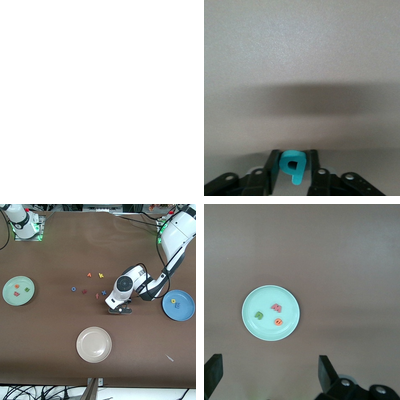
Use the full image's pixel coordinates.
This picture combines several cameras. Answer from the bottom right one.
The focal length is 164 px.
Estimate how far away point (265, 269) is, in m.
0.560
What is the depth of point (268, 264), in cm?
55.7
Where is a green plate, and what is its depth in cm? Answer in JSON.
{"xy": [248, 319], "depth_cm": 58.0}
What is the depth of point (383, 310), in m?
0.575
